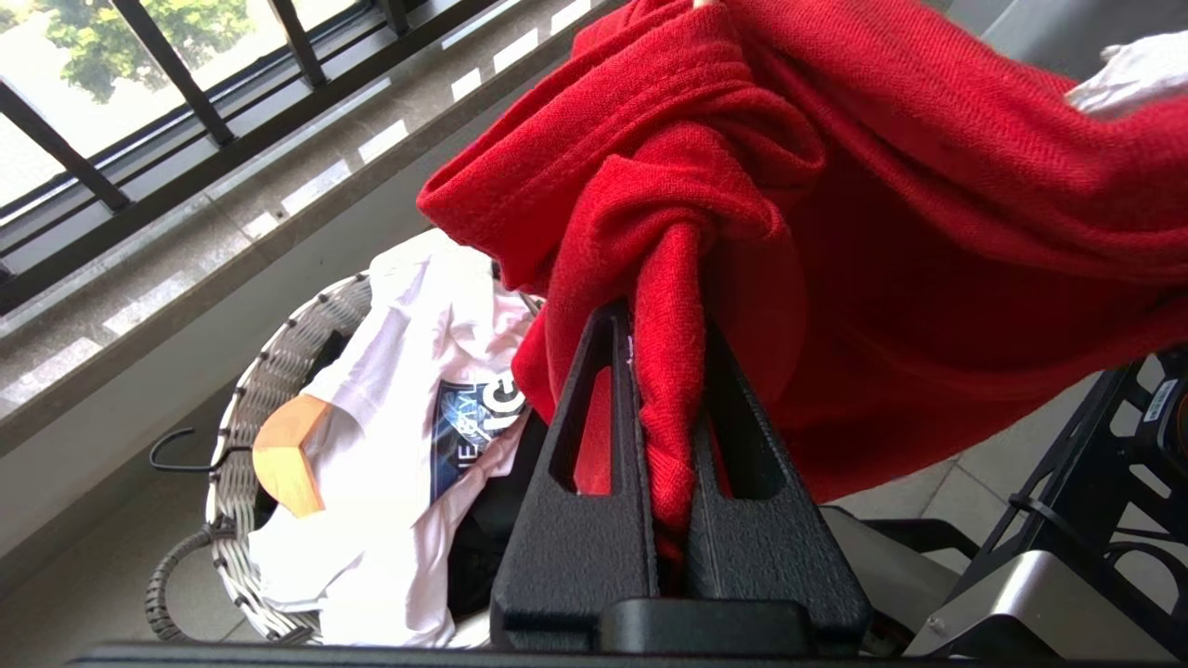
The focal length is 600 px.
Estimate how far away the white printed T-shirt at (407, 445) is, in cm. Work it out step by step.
True size ≈ 21.0 cm
Edge pixels: (285, 403), (498, 476)
Apparent size = √((498 - 285)² + (476 - 403)²) = 225 px
Distance from the camera = focal length × true size / apparent size = 600 × 21.0 / 225 = 56.0 cm
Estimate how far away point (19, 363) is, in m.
0.626
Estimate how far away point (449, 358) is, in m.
0.584
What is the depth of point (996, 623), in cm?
36.9
